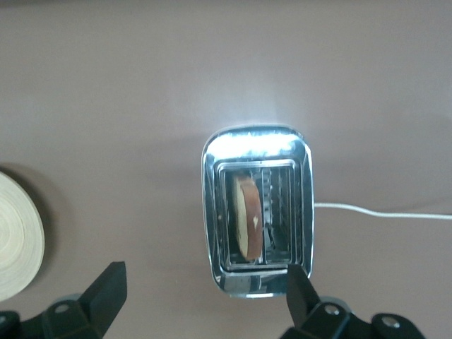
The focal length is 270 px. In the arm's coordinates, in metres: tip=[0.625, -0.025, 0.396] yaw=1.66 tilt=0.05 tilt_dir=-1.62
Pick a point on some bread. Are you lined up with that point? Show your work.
Bread: at (248, 219)
Going straight down, the gripper lands at: (227, 195)
Error right in the image ≈ 0.030 m
Error up in the image ≈ -0.018 m
Image right, in the arm's axes = (cos(yaw), sin(yaw)) = (cos(1.66), sin(1.66)) = (-0.089, 0.996)
Image up, in the arm's axes = (-sin(yaw), cos(yaw)) = (-0.996, -0.089)
Move = error right · image right + error up · image up = 0.030 · (-0.089, 0.996) + (-0.018) · (-0.996, -0.089) = (0.015, 0.031) m
New position = tip + move = (0.625, -0.025) + (0.015, 0.031) = (0.640, 0.006) m
Length of the move = √(0.015² + 0.031²) = 0.034 m
Lined up (within 0.02 m)? 0.034 ≥ 0.02, so no
